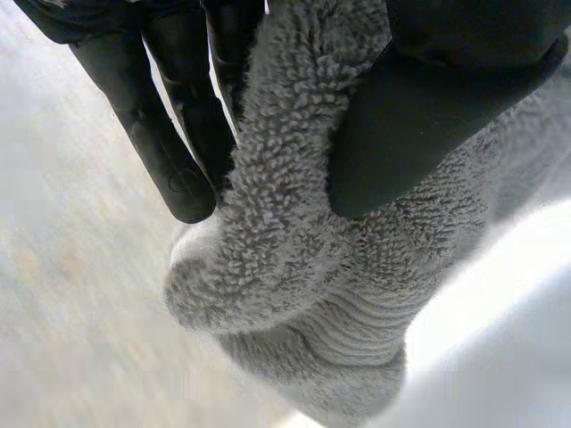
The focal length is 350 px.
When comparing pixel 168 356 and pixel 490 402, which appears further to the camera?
pixel 168 356

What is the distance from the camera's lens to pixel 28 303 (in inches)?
20.41

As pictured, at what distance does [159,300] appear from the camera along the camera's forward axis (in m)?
0.561

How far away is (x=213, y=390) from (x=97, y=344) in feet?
0.623

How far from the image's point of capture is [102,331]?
1.745ft

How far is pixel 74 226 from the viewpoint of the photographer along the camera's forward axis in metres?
0.559

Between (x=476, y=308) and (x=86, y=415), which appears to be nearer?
(x=86, y=415)

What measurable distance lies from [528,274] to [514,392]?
0.326m

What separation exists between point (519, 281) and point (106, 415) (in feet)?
2.431

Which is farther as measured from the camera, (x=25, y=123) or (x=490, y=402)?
(x=25, y=123)

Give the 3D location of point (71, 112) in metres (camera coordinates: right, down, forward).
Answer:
(-0.371, -0.180, 0.600)

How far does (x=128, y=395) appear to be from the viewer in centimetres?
51.9

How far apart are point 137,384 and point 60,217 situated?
0.954ft

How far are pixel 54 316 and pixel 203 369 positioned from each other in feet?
0.780

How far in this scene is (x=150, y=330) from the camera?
1.796ft

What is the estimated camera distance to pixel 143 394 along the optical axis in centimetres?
52.3

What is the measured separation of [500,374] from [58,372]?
62.0 cm

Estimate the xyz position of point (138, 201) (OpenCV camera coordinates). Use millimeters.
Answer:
(-250, -25, 591)

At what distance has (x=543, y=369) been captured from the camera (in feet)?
1.423

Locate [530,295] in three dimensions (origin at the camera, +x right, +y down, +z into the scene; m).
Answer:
(0.427, 0.138, 0.607)

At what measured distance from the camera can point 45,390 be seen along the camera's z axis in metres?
0.497
